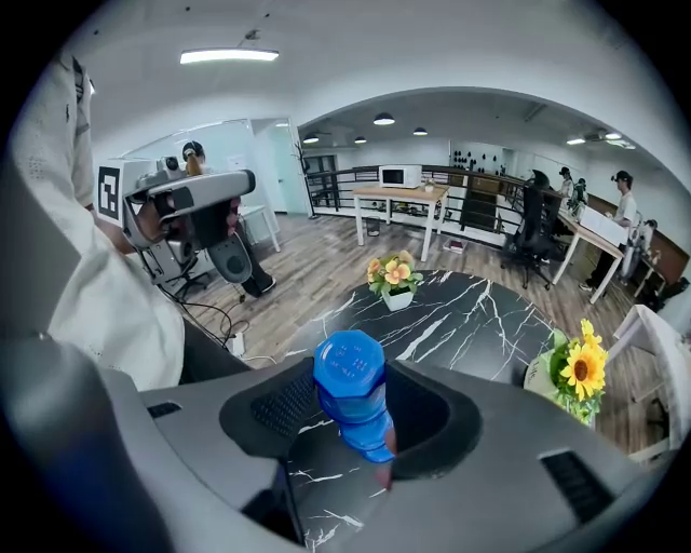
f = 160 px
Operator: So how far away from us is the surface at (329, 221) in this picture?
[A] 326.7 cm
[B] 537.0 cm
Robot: [A]
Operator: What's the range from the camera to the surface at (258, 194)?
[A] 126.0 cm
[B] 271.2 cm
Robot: [B]
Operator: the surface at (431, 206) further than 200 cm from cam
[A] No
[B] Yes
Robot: [A]
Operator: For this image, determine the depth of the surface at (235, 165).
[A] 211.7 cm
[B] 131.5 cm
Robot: [A]
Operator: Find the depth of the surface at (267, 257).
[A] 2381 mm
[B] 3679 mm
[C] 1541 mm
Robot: [A]
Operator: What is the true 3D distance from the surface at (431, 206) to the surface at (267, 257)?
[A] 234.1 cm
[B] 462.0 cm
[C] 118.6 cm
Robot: [A]
